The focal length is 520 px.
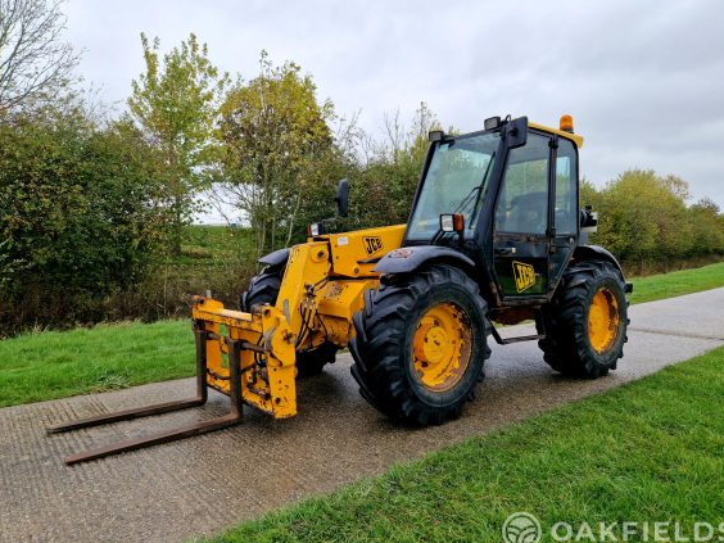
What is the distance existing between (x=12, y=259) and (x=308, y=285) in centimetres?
699

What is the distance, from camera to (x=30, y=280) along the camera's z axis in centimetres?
877

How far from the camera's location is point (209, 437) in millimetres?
3552

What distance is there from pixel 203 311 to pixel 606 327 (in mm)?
4046

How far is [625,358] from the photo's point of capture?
583cm

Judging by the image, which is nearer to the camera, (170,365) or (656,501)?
(656,501)

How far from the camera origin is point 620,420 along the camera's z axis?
3.71 meters

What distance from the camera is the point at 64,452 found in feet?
10.9

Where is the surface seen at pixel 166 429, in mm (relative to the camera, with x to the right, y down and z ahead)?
(-1413, 1139, 3733)

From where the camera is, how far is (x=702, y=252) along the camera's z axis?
32.4 m

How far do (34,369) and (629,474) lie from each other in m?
5.33

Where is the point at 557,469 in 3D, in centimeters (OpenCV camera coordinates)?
(110, 111, 291)

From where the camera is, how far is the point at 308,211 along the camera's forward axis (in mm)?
13479

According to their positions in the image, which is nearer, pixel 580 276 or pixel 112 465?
pixel 112 465

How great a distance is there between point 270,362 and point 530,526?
184 cm

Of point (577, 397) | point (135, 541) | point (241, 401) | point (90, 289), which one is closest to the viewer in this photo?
point (135, 541)

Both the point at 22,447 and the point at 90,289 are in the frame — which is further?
the point at 90,289

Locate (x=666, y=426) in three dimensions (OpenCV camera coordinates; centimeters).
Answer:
(210, 107, 356)

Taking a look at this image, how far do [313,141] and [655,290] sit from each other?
30.6 feet

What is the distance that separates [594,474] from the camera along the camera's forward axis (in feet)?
9.36

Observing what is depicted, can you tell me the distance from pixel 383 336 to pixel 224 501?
1.39m

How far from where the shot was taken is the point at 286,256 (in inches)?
195

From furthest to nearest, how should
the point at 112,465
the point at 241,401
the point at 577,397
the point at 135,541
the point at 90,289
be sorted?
the point at 90,289 → the point at 577,397 → the point at 241,401 → the point at 112,465 → the point at 135,541
